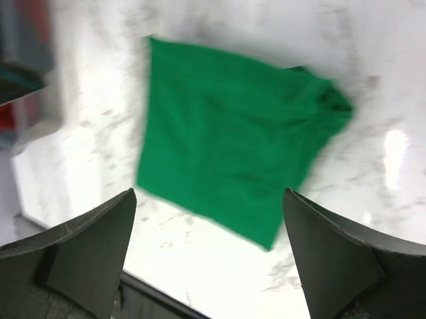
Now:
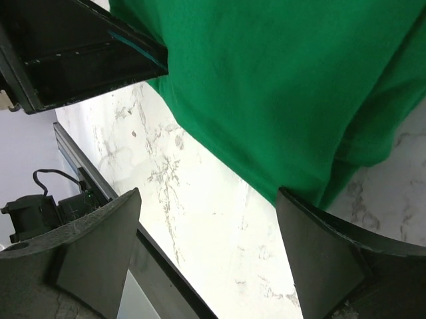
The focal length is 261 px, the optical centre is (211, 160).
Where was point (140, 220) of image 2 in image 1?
[146, 280]
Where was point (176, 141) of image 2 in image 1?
[186, 220]
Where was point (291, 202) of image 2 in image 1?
on the gripper
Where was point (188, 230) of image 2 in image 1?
[197, 273]
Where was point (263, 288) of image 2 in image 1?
[253, 291]
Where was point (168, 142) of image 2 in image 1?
[179, 221]
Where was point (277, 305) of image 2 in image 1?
[263, 297]
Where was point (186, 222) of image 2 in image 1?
[195, 268]
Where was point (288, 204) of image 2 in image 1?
on the gripper
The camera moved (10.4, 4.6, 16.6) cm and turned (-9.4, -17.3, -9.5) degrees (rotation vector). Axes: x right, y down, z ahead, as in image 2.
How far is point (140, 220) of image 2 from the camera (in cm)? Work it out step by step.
In image 1: (146, 280)
Lens distortion: small
With the camera's turn undone = (146, 280) rotated by (9.4, 17.3, 9.5) degrees = (214, 223)
Parallax in x = 214 - 140 = 74 px
Pixels from centre = 214 - 211 = 3 px
Depth = (focal length * move right - pixels from centre * move ahead) / parallax = (261 * 10.4 - 3 * 16.6) / 74 = (2714.4 - 49.8) / 74 = 2664.6 / 74 = 36.0 cm
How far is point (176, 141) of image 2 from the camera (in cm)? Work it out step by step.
In image 1: (186, 220)
Lens distortion: small
With the camera's turn undone = (186, 220) rotated by (9.4, 17.3, 9.5) degrees = (259, 178)
Parallax in x = 259 - 176 = 83 px
Pixels from centre = 259 - 211 = 48 px
Depth = (focal length * move right - pixels from centre * move ahead) / parallax = (261 * 10.4 - 48 * 16.6) / 83 = (2714.4 - 796.8) / 83 = 1917.6 / 83 = 23.1 cm
